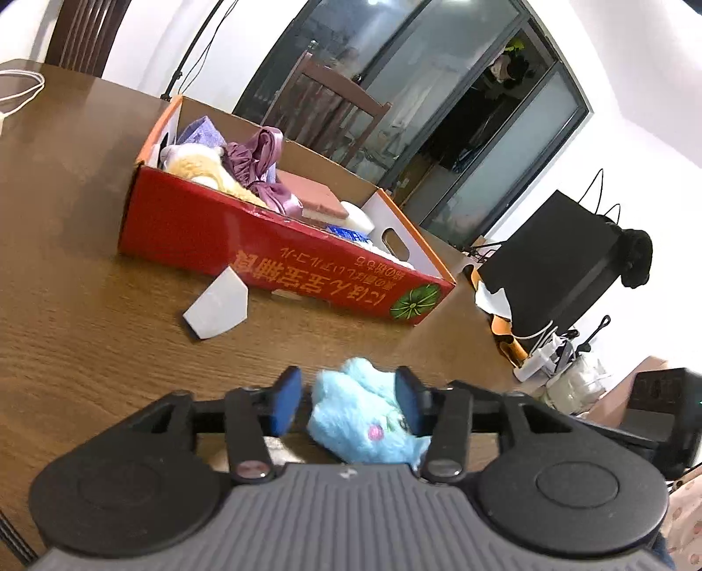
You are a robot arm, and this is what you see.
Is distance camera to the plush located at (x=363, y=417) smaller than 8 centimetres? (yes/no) No
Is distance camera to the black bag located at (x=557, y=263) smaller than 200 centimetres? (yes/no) Yes
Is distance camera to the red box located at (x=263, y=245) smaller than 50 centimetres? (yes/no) Yes
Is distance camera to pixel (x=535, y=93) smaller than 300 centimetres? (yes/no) Yes
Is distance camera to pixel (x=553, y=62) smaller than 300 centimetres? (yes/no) Yes
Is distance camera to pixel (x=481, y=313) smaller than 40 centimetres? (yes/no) No
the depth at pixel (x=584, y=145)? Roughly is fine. 221 centimetres
